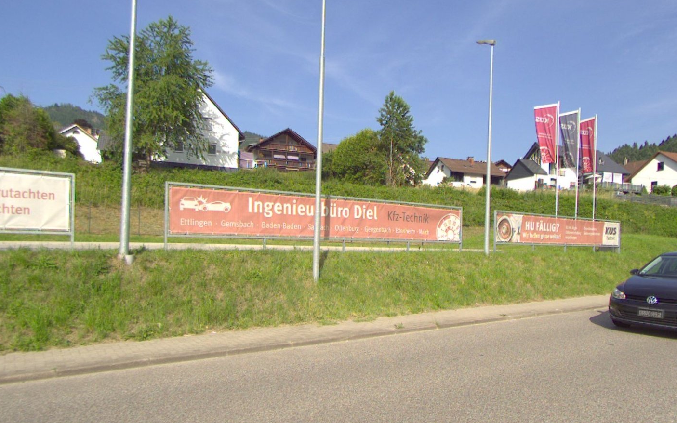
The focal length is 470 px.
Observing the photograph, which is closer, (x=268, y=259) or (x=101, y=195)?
(x=268, y=259)

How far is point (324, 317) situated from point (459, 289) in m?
4.26

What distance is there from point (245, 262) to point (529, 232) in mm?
10604

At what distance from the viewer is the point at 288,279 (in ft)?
29.4

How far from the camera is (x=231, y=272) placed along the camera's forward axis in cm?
855

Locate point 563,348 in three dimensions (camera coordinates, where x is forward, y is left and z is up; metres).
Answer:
(6.75, -3.19, -1.88)

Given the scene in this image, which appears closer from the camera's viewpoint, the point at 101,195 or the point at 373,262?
the point at 373,262

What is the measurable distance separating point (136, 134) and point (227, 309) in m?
42.4

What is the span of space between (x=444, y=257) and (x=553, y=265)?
4.41m

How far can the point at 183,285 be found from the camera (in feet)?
25.9

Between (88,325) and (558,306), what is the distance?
9.58m

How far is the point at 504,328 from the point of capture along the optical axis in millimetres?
8305

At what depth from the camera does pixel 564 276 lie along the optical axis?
1425 centimetres

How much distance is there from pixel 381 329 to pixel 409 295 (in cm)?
263

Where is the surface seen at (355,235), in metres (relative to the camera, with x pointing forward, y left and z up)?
(11.54, -0.41, -0.57)

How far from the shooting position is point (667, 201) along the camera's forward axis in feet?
233

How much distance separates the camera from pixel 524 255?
14410mm

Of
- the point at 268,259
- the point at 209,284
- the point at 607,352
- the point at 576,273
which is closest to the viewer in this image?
the point at 607,352

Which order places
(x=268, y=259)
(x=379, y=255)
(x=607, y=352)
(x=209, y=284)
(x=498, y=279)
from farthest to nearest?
(x=498, y=279) → (x=379, y=255) → (x=268, y=259) → (x=209, y=284) → (x=607, y=352)

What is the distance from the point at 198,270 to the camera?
27.2 feet

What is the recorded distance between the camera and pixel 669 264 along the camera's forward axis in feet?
34.4

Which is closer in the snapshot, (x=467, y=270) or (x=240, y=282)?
(x=240, y=282)

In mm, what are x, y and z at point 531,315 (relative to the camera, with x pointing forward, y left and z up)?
(9847, -3980, -2075)
